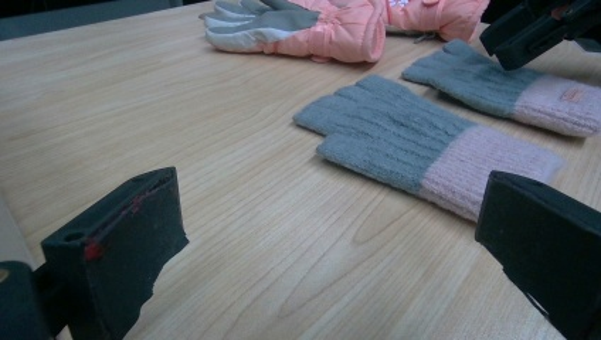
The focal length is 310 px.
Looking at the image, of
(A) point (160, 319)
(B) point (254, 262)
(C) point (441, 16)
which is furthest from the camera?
(C) point (441, 16)

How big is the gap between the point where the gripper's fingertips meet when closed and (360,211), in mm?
59

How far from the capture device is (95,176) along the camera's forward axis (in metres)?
0.185

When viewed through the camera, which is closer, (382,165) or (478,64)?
(382,165)

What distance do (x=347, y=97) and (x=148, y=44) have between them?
0.863 ft

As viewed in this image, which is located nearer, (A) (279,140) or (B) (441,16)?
(A) (279,140)

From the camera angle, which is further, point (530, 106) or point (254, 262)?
point (530, 106)

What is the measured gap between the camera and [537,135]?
0.732 ft

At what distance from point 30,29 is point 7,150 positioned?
1.463m

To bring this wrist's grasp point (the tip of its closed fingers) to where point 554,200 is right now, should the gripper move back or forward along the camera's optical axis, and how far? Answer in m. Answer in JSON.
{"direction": "back", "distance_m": 0.045}

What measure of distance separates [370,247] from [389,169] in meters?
0.050

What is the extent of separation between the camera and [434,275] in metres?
0.137

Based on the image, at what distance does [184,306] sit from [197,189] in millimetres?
70

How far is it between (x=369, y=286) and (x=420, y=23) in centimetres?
33.6

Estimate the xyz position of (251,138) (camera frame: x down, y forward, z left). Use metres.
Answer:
(-0.023, 0.217, 0.034)

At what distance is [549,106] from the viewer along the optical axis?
0.221m

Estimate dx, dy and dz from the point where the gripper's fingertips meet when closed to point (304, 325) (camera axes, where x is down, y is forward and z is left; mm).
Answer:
(54, 7, 8)

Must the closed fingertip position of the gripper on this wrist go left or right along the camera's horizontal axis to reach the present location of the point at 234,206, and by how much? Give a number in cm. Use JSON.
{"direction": "left", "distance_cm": 4.6}

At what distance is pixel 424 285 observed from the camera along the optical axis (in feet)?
0.439

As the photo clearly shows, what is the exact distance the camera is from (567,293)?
2.50 inches

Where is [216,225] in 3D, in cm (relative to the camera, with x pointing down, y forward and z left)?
(2.9, 15.8, 4.3)

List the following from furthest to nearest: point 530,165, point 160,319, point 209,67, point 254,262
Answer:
point 209,67 → point 530,165 → point 254,262 → point 160,319

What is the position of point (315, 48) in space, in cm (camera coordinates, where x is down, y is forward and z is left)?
(-12.1, 30.6, -1.5)

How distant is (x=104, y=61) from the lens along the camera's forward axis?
0.320 meters

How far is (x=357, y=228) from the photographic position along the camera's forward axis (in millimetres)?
157

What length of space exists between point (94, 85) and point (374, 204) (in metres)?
0.271

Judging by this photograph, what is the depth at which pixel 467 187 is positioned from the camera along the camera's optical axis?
0.157m
